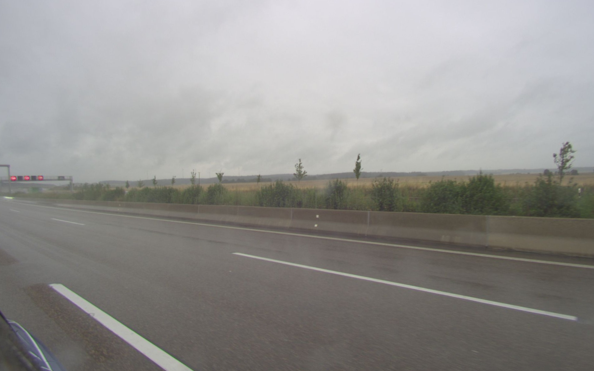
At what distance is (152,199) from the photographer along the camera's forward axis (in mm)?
22334

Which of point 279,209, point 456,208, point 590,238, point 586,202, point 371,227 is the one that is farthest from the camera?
point 279,209

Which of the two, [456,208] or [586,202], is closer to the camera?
[586,202]

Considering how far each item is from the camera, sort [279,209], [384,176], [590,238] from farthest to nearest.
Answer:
[279,209] → [384,176] → [590,238]

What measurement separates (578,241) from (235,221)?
12.3 meters

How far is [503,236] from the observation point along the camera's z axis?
8.33 meters

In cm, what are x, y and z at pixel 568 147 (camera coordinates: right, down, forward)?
(2259, -304, 2717)

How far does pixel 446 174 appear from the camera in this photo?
32.9ft

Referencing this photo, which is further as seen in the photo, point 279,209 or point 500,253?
point 279,209

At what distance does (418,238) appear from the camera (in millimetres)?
9594

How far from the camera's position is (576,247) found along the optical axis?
290 inches

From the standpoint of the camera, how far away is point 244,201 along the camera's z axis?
15.6m

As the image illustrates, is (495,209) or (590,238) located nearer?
(590,238)

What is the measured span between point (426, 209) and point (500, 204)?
2.09 m

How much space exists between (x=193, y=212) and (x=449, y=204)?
43.9ft

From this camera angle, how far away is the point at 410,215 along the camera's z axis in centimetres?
1000

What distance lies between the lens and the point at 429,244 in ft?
30.8

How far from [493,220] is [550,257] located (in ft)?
4.62

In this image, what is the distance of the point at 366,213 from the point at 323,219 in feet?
5.82

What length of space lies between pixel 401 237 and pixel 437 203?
4.98ft

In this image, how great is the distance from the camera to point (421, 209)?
1051cm

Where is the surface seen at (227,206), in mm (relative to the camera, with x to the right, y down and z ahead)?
(-3473, 1034, 16077)

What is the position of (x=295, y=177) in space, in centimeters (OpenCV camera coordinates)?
(-22, -111, 4586)
